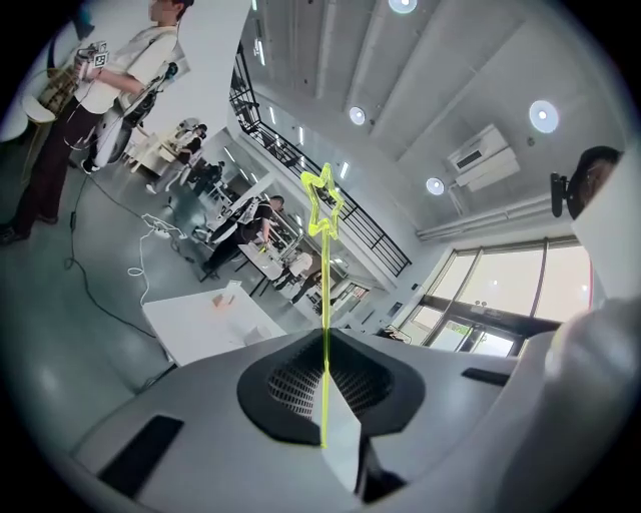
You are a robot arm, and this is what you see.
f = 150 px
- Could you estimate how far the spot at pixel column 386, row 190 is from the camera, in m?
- ~5.029 m
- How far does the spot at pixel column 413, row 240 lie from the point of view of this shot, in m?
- ~5.023 m
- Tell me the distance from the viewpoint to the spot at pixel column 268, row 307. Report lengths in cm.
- ~299.3 cm
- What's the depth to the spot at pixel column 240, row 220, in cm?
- ~196.6 cm
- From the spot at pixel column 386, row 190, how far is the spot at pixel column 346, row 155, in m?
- ~2.103 m
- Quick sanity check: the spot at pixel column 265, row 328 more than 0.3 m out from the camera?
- Yes
